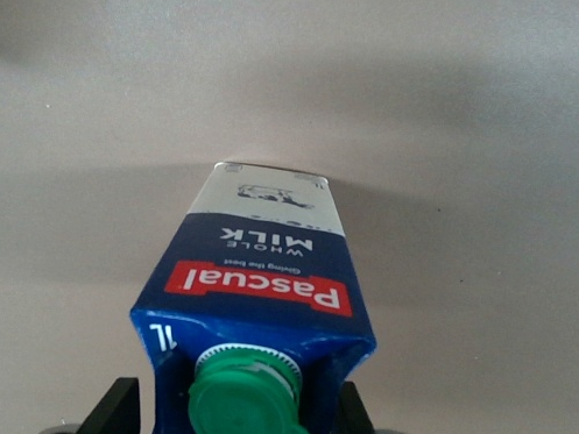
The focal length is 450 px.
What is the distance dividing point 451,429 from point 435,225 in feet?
0.62

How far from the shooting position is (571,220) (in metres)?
0.32

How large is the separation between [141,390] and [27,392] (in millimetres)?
99

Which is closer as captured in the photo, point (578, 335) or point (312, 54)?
point (312, 54)

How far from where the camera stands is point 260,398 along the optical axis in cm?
11.6

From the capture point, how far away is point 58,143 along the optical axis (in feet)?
0.96

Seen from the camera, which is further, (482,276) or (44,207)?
(482,276)

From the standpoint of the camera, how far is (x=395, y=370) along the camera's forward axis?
1.169 feet

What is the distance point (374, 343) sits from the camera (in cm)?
12.9

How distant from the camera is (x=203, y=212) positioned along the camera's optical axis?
199 millimetres

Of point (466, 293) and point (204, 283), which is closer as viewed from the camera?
point (204, 283)

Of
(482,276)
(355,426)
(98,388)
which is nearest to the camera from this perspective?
(355,426)

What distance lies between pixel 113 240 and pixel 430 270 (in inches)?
8.98

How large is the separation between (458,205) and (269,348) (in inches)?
8.89

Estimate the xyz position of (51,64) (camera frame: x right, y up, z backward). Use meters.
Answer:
(-0.147, 0.095, -0.276)

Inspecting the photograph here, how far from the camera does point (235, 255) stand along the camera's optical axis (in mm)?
162

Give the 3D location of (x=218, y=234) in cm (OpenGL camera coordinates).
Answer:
(-2.8, -0.7, -17.7)

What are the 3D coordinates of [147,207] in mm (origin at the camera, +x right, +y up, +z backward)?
(-98, 6, -308)

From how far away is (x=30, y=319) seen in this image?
336 millimetres

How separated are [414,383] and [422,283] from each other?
0.297 feet

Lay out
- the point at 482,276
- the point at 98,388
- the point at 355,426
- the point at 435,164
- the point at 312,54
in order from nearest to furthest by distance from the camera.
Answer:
the point at 355,426, the point at 312,54, the point at 435,164, the point at 482,276, the point at 98,388

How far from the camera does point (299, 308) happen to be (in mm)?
135

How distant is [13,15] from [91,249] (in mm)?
155
